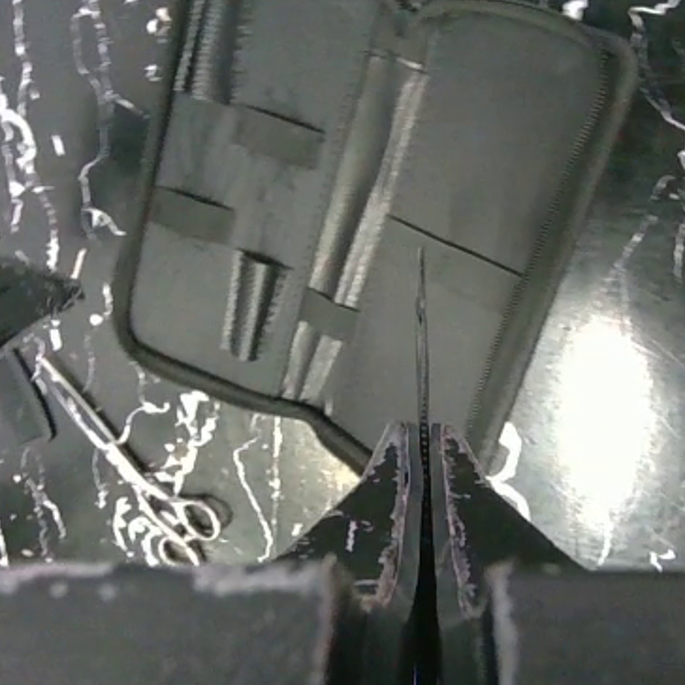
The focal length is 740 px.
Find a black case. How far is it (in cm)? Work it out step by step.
Location: (341, 130)
Opposite edges: (301, 417), (414, 7)
Size in pixels = √((414 - 301)² + (417 - 7)²) = 425 px
Actual size ≈ 20.4 cm
Depth = focal length · actual size / size in pixels = 740 · 20.4 / 425 = 35.5 cm
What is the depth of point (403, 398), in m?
0.352
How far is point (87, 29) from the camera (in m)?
0.367
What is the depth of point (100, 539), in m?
0.459
